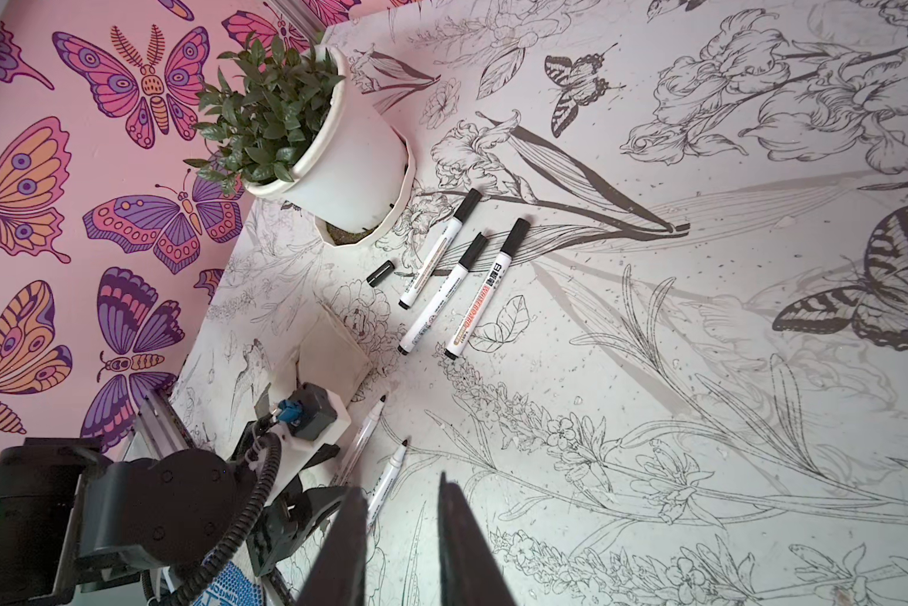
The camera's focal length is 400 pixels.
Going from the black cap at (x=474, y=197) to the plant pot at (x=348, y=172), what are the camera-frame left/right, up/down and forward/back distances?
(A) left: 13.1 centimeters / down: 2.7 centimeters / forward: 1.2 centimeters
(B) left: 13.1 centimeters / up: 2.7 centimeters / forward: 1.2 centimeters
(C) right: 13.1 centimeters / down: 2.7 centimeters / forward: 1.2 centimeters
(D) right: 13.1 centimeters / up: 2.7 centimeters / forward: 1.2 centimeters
B
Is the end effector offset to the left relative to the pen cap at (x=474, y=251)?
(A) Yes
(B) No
A
